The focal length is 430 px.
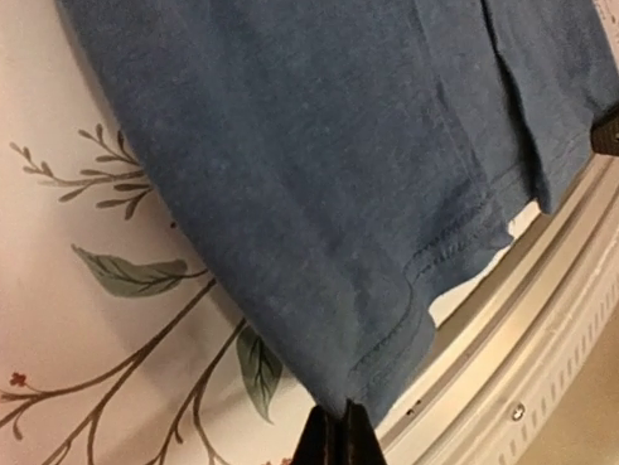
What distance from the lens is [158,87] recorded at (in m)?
0.090

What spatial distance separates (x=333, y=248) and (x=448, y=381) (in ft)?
0.286

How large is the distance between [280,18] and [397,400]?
0.136 metres

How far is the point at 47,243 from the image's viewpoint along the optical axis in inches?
3.40

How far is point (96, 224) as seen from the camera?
92 millimetres

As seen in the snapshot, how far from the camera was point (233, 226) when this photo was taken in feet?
0.339

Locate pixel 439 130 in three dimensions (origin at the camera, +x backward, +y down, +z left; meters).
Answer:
(-0.141, -0.035, -0.045)

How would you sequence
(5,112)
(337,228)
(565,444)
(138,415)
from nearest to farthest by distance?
(5,112), (138,415), (337,228), (565,444)

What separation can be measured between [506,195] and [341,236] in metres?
0.087

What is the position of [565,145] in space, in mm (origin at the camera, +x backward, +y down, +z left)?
(-184, -42, -127)

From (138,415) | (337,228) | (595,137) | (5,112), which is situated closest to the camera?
(5,112)

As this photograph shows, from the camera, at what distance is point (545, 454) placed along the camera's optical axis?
24.0cm

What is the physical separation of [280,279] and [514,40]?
0.481 ft

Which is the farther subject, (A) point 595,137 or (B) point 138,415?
(A) point 595,137

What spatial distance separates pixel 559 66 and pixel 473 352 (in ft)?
0.486

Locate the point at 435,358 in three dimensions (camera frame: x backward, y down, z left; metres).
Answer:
(-0.159, 0.050, -0.049)

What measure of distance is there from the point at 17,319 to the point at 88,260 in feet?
0.077

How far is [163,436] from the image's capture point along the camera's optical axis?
0.349ft

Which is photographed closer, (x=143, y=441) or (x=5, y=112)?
(x=5, y=112)

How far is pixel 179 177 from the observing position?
96 millimetres

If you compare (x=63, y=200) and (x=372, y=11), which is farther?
(x=372, y=11)

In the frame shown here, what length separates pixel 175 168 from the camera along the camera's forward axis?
0.095 metres

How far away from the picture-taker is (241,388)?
118 millimetres
